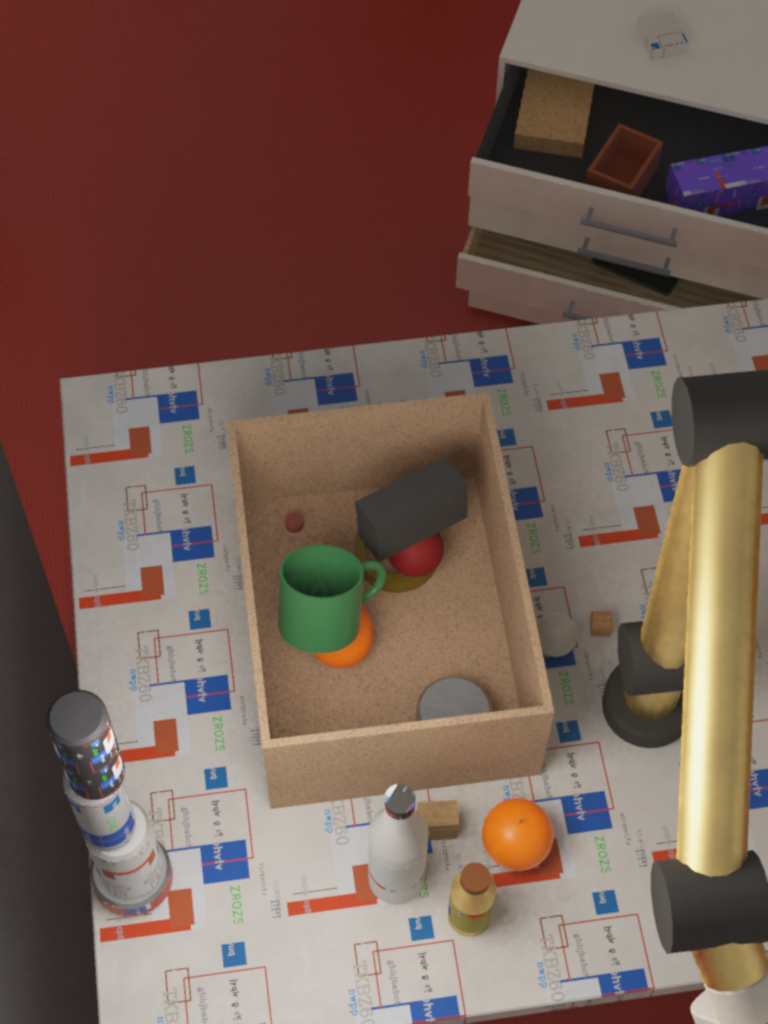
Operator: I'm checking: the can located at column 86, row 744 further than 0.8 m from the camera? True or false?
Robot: True.
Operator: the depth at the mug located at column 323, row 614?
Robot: Around 1.83 m.
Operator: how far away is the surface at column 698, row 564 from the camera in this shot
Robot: Around 1.47 m.
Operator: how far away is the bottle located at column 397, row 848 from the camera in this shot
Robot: Around 1.70 m.
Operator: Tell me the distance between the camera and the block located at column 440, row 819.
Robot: Around 1.84 m.
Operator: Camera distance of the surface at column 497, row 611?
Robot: Around 2.01 m.
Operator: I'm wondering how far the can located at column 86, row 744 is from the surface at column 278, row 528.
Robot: Around 0.63 m.
